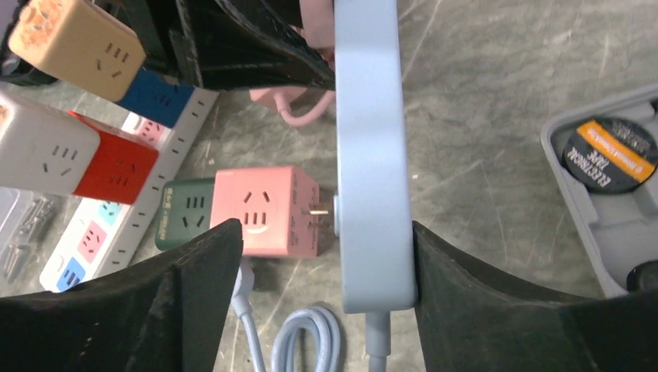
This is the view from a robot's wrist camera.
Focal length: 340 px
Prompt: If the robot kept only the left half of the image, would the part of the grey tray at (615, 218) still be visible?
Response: no

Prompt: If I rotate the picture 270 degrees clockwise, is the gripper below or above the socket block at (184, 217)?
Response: above

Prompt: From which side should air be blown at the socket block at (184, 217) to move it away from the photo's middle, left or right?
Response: right

